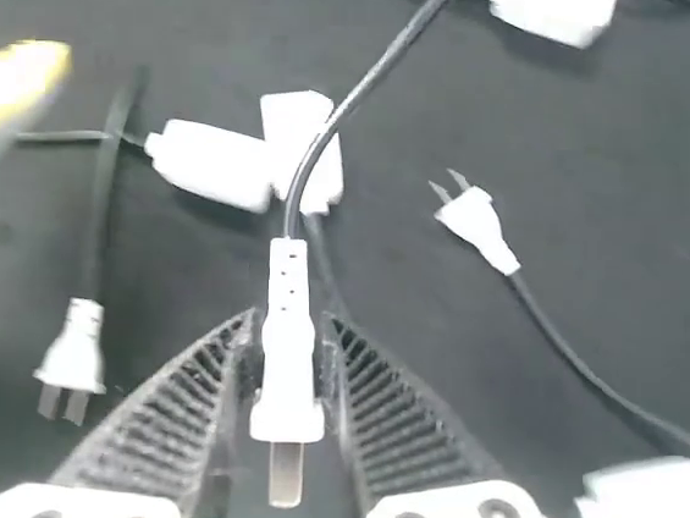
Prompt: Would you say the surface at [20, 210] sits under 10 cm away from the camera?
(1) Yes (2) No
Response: 2

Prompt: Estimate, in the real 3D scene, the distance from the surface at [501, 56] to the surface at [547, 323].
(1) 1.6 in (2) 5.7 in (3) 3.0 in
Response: 2

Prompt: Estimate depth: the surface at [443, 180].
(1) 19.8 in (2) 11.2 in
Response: 2

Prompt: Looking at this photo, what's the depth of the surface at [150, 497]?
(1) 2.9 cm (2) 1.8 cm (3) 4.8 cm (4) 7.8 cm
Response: 4

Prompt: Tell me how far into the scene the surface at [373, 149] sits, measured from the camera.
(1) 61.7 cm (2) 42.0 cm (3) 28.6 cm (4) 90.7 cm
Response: 3

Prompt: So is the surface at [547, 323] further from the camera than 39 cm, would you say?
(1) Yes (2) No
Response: 2

